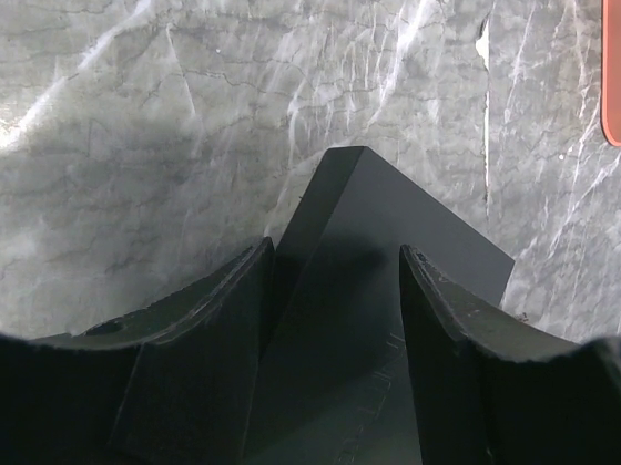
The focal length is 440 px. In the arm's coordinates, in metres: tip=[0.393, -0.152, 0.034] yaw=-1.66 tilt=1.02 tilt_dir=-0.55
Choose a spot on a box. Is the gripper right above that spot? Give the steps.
Box: pixel (355, 267)
Going straight down, the gripper lands at: (336, 253)
Gap right in the image ≈ 0.003 m
Gap up in the image ≈ -0.004 m
Image right, in the arm's axes = (cos(yaw), sin(yaw)) = (cos(-1.66), sin(-1.66)) = (-0.089, -0.996)
Image up, in the arm's axes = (-sin(yaw), cos(yaw)) = (0.996, -0.089)
Move = gap right · image right + gap up · image up = 0.003 · (-0.089, -0.996) + (-0.004) · (0.996, -0.089) = (-0.004, -0.003) m
Target = tip + move = (0.393, -0.152) + (-0.004, -0.003) = (0.389, -0.155) m
Length of the move = √((-0.004)² + (-0.003)²) = 0.005 m
Lined up (within 0.02 m)? 0.005 < 0.02, so yes
